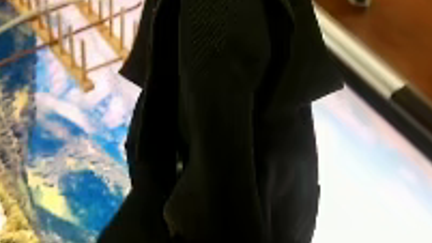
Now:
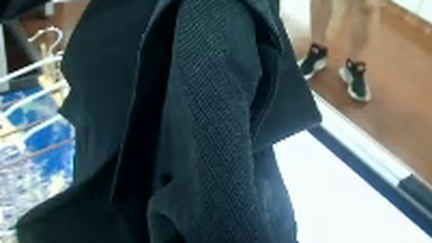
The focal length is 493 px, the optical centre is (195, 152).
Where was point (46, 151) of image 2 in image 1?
[7, 63]
